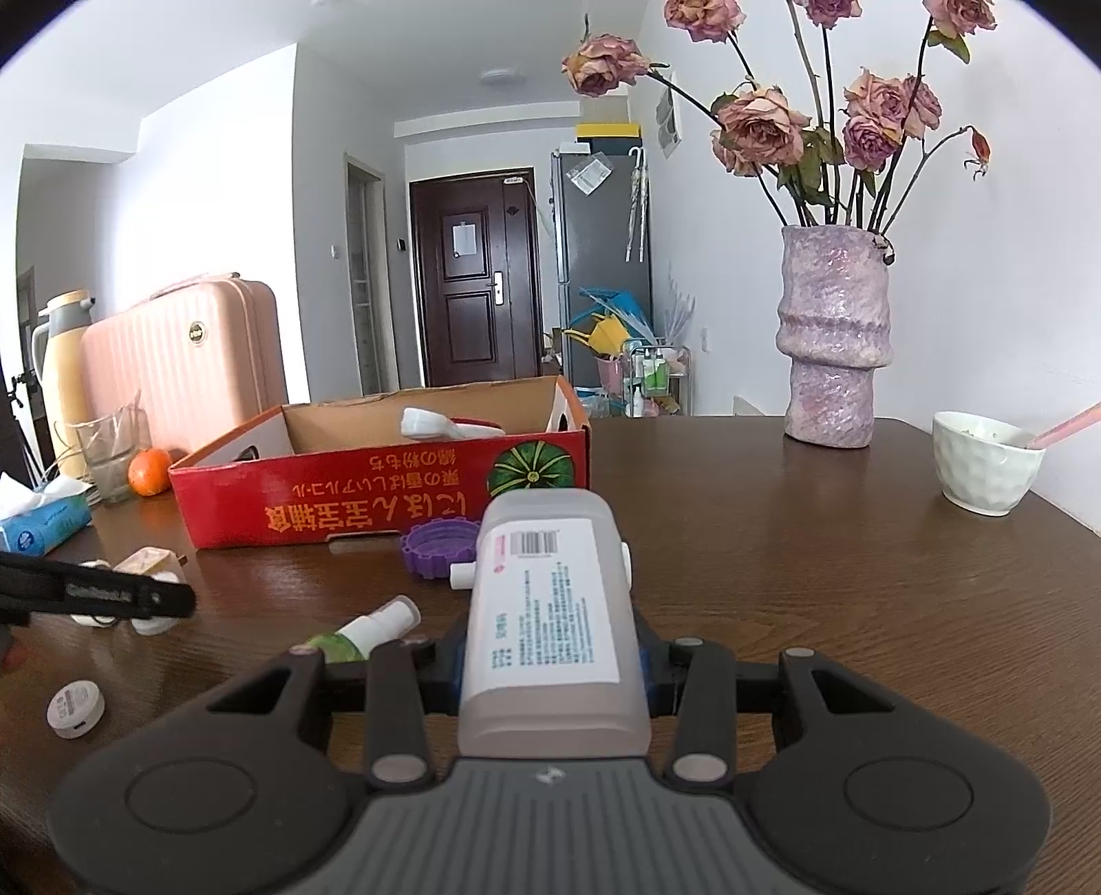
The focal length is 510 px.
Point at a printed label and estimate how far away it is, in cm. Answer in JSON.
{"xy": [541, 629], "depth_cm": 9.9}
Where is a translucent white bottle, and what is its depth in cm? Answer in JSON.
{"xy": [552, 672], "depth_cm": 9.0}
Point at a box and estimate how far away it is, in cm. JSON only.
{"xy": [307, 474], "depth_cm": 32.5}
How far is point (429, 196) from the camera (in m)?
4.100
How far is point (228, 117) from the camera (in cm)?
194.5
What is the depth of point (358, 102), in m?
2.773
